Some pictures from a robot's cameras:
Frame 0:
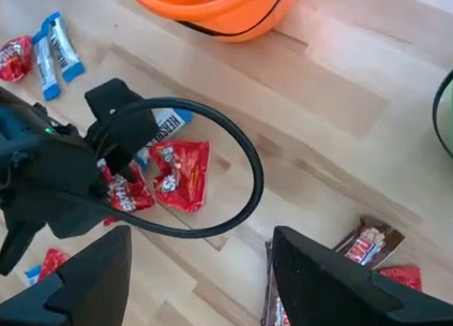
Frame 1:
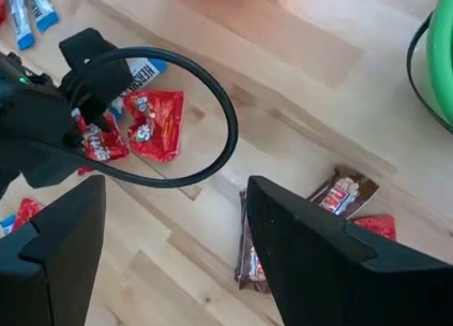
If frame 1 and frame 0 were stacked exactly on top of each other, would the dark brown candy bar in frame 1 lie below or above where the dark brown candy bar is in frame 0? above
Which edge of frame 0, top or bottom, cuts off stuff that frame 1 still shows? bottom
